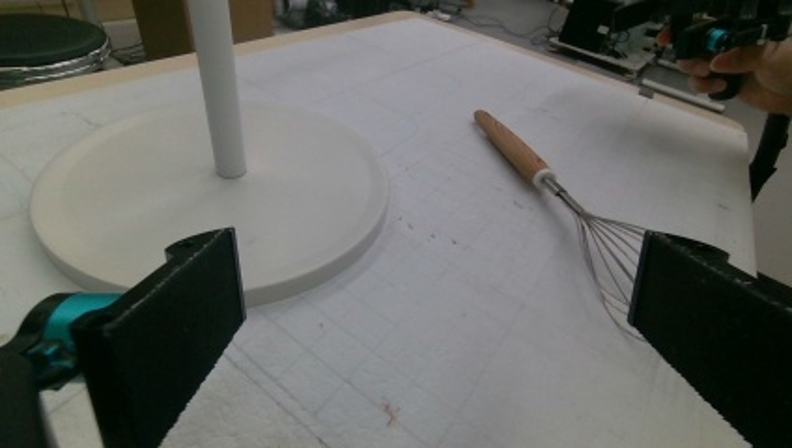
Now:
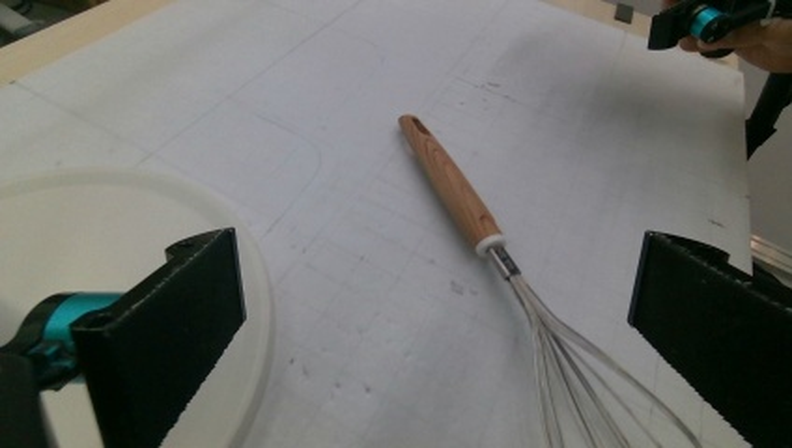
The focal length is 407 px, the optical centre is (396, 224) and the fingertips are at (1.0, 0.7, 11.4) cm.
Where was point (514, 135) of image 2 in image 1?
[560, 137]
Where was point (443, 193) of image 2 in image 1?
[508, 150]
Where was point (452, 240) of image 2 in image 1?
[514, 179]
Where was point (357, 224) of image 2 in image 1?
[444, 162]
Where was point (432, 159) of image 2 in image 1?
[500, 131]
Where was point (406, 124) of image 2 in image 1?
[479, 115]
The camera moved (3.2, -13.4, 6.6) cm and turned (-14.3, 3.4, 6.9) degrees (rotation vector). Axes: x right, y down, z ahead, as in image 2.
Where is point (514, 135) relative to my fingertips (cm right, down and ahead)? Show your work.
Same point in image 1: (560, 137)
Lens distortion: small
Without the rotation = (560, 137) rotated by (14.3, -3.4, -6.9) degrees = (528, 6)
Parallax in y = 6 - 135 = -129 px
Pixels from centre = 6 - 224 = -218 px
Depth = (focal length × move down - pixels from centre × move ahead) / parallax = (407 × (-13.4) - (-218) × 6.6) / (-129) = (-5453.8 - (-1438.8)) / (-129) = -4015 / (-129) = 31.1 cm
Right of the camera = (x - centre x) × depth / focal length = (514 - 396) × 31.1 / 407 = 9.0 cm
Down from the camera = (y - centre y) × depth / focal length = (135 - 224) × 31.1 / 407 = -6.8 cm
From the fingertips = (right, down, depth) - fingertips = (9.0, -6.8, 31.1) - (1.0, 0.7, 11.4) = (8.0, -7.5, 19.7) cm
Between the fingers? no
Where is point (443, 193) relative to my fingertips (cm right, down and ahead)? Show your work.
Same point in image 1: (508, 150)
Lens distortion: small
Without the rotation = (508, 150) rotated by (14.3, -3.4, -6.9) degrees = (474, 27)
Parallax in y = 27 - 193 = -166 px
Pixels from centre = 27 - 224 = -197 px
Depth = (focal length × move down - pixels from centre × move ahead) / parallax = (407 × (-13.4) - (-197) × 6.6) / (-166) = (-5453.8 - (-1300.2)) / (-166) = -4153.6 / (-166) = 25.0 cm
Right of the camera = (x - centre x) × depth / focal length = (443 - 396) × 25.0 / 407 = 2.9 cm
Down from the camera = (y - centre y) × depth / focal length = (193 - 224) × 25.0 / 407 = -1.9 cm
From the fingertips = (right, down, depth) - fingertips = (2.9, -1.9, 25.0) - (1.0, 0.7, 11.4) = (1.9, -2.6, 13.6) cm
Between the fingers? no
